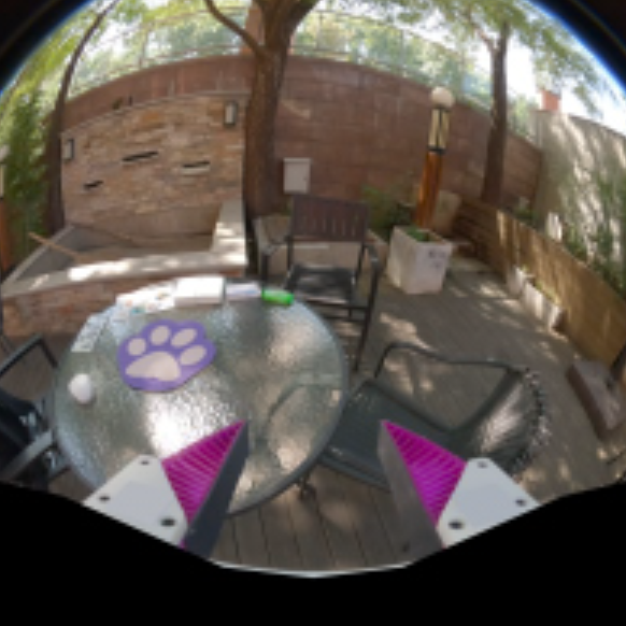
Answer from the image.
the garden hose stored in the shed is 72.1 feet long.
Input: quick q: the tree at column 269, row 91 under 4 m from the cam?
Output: yes
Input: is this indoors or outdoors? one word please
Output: outdoors
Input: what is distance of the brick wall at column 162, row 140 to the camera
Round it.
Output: 2.5 m
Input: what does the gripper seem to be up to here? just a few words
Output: maybe handling items on a table
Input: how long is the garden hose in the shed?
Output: the garden hose is 72.1 feet long.
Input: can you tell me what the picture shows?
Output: a two-fingered gripper with magenta pads is held over a round glass table with a purple paw-shaped mat and some small items, on a patio with dark chairs, trees and walls.
